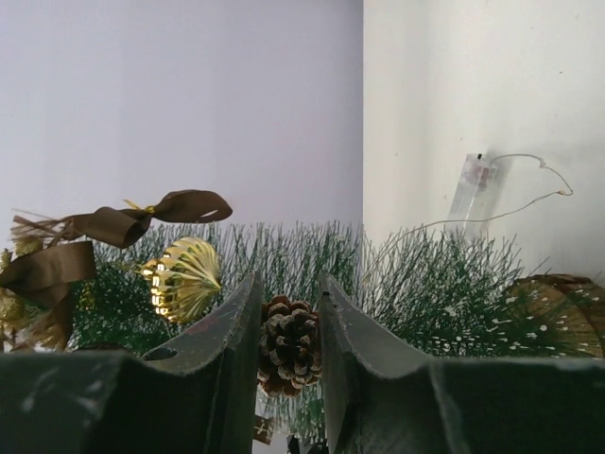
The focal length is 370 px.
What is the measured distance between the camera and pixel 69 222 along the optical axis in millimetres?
206

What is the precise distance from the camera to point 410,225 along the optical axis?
0.469 metres

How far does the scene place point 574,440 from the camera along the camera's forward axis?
3.0cm

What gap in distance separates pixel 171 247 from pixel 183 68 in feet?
2.143

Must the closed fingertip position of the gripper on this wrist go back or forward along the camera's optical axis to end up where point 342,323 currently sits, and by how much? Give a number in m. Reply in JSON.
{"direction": "back", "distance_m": 0.056}

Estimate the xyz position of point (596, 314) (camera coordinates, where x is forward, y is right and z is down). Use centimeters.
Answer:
(19.0, 15.3, 4.4)

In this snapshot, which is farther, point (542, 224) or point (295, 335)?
point (542, 224)

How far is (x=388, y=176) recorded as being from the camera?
55.3cm

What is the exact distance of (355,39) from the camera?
2.462ft

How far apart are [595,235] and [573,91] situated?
0.092 meters

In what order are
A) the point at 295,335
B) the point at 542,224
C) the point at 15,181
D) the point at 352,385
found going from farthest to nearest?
the point at 15,181, the point at 542,224, the point at 295,335, the point at 352,385

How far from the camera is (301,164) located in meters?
0.733

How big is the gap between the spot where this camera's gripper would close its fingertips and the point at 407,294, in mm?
64

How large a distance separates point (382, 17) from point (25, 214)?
0.714 m

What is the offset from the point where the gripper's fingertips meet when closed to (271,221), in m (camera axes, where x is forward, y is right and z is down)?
(0.576, -0.056, -0.036)

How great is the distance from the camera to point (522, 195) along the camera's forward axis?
0.272 m

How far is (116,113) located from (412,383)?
0.785m

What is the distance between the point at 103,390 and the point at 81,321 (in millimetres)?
186

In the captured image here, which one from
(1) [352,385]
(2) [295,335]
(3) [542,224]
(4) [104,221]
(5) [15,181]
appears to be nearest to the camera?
(1) [352,385]

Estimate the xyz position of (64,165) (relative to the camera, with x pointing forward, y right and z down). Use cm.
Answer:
(68.0, -44.1, -12.1)

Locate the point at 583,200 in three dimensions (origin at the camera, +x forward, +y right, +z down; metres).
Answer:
(0.221, 0.170, -0.018)

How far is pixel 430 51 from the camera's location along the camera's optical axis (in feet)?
1.379

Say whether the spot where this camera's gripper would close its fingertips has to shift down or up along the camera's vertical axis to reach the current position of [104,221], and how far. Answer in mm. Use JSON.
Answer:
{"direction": "up", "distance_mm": 24}

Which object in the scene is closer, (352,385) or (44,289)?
(352,385)

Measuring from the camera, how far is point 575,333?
174 millimetres

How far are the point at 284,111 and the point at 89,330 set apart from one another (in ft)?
2.033
